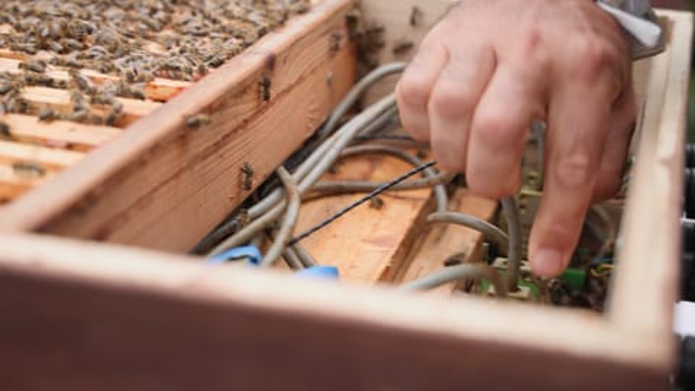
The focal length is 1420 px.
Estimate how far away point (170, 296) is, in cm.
47.3
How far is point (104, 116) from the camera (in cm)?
59.9
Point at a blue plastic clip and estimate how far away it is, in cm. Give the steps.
Location: (238, 255)
Edge pixels: (207, 259), (261, 255)
Size in pixels = √((261 - 207)² + (259 - 255)²) = 54 px
Actual size ≈ 2.3 cm
Depth = focal length · actual size / size in pixels = 1420 · 2.3 / 54 = 60.5 cm
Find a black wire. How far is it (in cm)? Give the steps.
Location: (359, 202)
Edge pixels: (288, 244), (435, 162)
Size in pixels = √((435 - 288)² + (244 - 162)²) = 168 px
Actual size ≈ 8.2 cm
Depth = focal length · actual size / size in pixels = 1420 · 8.2 / 168 = 69.3 cm
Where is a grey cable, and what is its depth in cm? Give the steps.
Location: (327, 132)
Edge pixels: (252, 219), (394, 62)
Size in pixels = √((394 - 252)² + (219 - 62)²) = 212 px
Actual size ≈ 12.0 cm
Depth = focal length · actual size / size in pixels = 1420 · 12.0 / 212 = 80.4 cm
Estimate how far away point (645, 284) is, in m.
0.48
